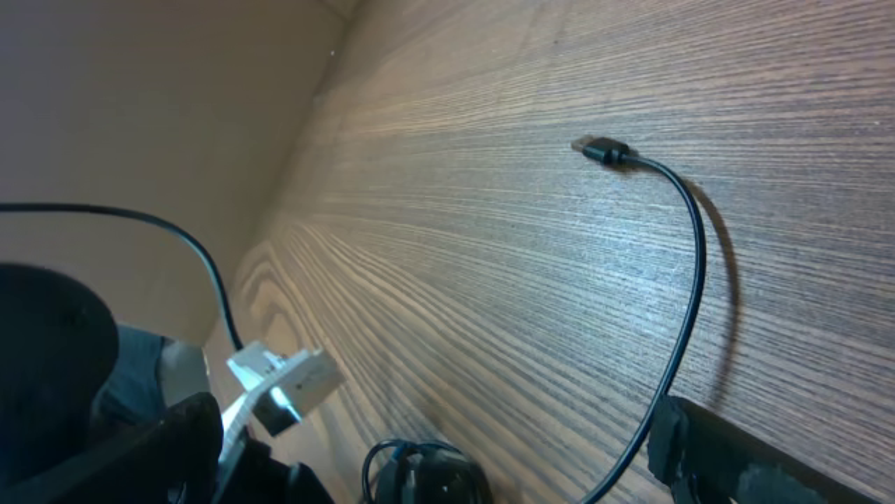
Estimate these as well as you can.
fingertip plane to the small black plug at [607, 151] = 0.154 m.
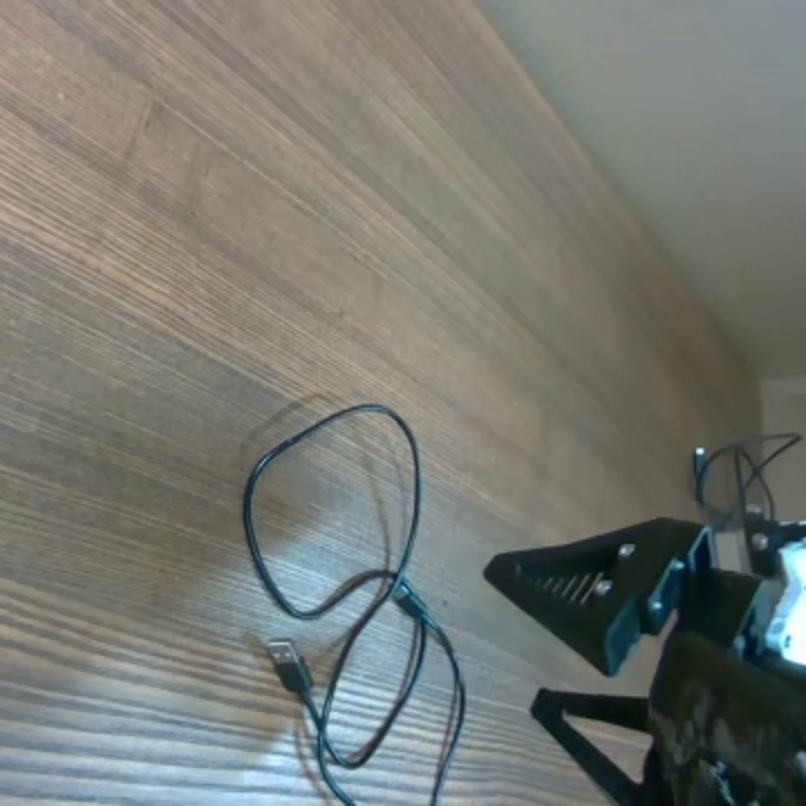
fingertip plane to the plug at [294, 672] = 0.188 m.
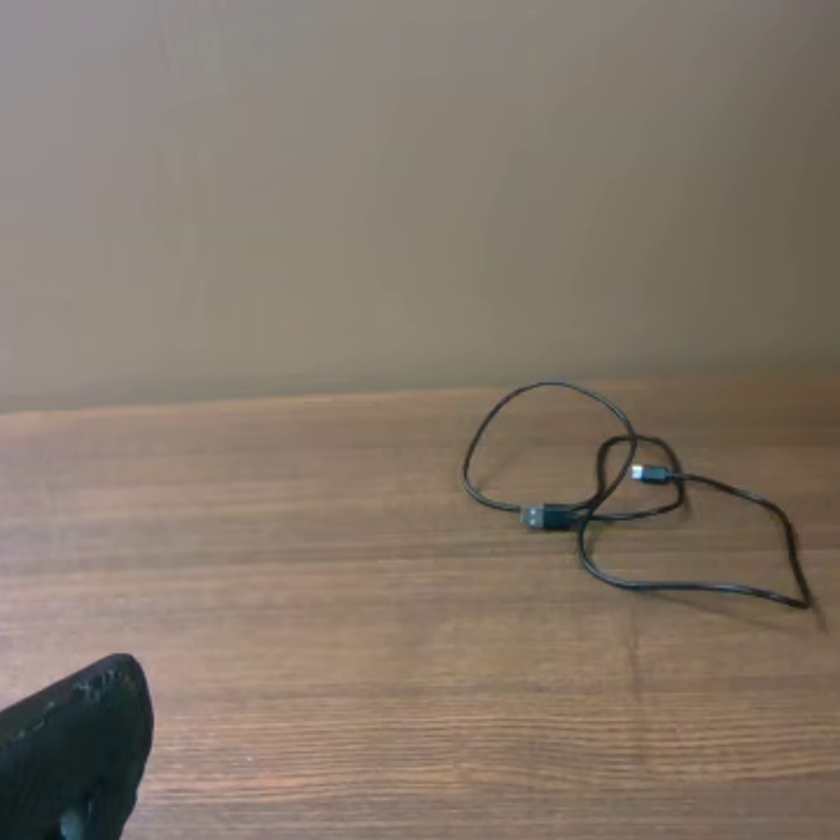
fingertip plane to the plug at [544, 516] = 0.306 m.
